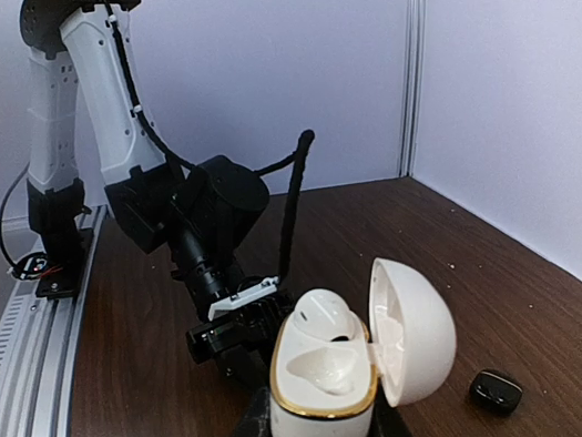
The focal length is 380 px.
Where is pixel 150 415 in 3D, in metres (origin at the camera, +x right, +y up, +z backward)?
(-0.135, -0.187, -0.308)

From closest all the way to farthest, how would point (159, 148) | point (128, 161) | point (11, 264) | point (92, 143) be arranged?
point (128, 161) → point (159, 148) → point (11, 264) → point (92, 143)

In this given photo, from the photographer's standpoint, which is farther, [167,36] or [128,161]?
[167,36]

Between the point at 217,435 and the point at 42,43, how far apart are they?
17.13 inches

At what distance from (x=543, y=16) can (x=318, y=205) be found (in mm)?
554

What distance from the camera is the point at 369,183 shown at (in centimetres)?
84.7

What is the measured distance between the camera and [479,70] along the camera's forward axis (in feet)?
2.102

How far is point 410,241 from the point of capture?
608mm

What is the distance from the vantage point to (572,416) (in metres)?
0.270

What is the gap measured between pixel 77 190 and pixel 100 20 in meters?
0.272

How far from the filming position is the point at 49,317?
41.6 centimetres

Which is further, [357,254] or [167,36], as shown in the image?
[167,36]

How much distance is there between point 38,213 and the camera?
1.487ft

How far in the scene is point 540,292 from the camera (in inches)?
18.02

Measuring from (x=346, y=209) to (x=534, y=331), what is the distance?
0.419 m

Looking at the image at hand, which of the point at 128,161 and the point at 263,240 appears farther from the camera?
the point at 263,240

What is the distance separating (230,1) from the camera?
0.640m

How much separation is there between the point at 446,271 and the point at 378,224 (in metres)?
0.174

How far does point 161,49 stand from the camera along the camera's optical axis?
637 mm

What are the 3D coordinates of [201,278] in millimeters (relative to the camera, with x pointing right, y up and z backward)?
(-81, -54, -331)

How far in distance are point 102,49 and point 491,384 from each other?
19.38 inches

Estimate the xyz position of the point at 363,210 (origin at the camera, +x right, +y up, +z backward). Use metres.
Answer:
(0.140, 0.016, -0.721)

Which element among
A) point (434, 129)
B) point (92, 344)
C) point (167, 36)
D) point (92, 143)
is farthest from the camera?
point (434, 129)
